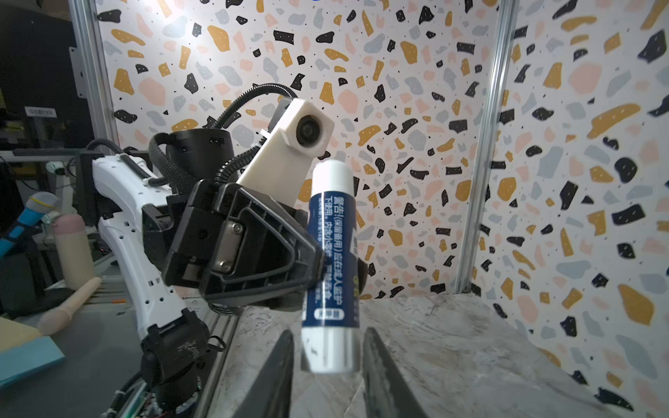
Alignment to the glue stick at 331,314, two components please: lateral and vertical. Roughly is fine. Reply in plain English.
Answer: Translate 0 cm to the right and 1 cm up.
